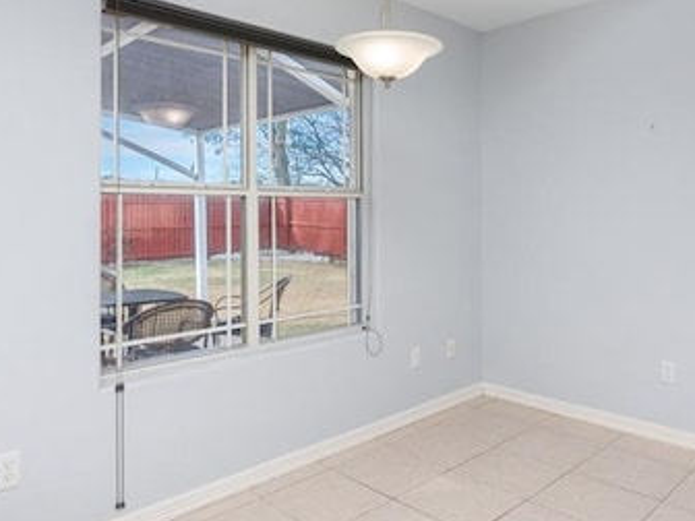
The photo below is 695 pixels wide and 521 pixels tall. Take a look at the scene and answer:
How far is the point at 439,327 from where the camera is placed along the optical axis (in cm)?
392

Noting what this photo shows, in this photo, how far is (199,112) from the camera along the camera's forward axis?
2.78m

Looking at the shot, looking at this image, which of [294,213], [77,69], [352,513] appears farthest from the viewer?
[294,213]

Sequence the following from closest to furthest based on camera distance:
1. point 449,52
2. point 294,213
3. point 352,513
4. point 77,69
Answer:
point 77,69 → point 352,513 → point 294,213 → point 449,52

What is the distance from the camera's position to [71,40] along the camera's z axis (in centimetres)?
222

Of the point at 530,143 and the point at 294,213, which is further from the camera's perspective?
the point at 530,143

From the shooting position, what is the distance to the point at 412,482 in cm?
298

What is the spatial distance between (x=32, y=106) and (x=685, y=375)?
340 centimetres

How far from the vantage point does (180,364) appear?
8.89 ft

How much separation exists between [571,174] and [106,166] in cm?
266

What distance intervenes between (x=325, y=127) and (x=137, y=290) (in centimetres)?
137

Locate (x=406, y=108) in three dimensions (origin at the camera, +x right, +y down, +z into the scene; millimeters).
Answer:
(349, -910, 3590)

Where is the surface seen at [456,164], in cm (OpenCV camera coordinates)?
(70, -63, 395)

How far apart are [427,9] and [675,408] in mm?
2667

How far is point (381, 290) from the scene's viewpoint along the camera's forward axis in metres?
3.54

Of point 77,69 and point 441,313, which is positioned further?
point 441,313

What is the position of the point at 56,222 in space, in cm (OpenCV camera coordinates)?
(-107, -15, 224)

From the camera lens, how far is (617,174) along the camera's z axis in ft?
11.6

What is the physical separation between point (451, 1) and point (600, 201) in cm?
147

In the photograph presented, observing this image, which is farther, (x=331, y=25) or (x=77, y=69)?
(x=331, y=25)

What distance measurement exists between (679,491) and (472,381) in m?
1.49

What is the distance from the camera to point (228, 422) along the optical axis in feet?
9.33

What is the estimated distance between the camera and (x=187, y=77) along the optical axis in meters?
2.73
